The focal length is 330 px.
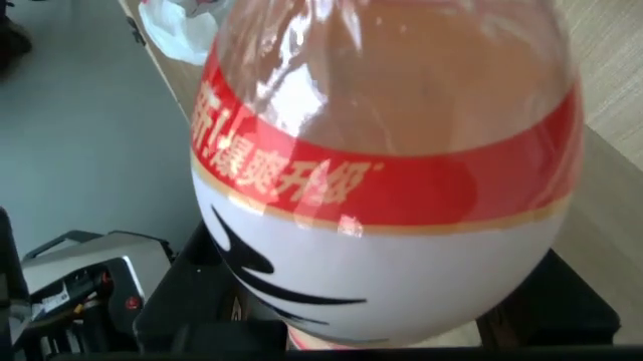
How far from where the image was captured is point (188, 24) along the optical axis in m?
0.472

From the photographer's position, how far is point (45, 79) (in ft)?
4.609

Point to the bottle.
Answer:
(388,161)

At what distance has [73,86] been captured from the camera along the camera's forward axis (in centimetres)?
138.8

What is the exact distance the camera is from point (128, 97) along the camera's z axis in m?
1.365

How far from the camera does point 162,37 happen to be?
1.599 feet

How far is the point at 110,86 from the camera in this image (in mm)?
1390
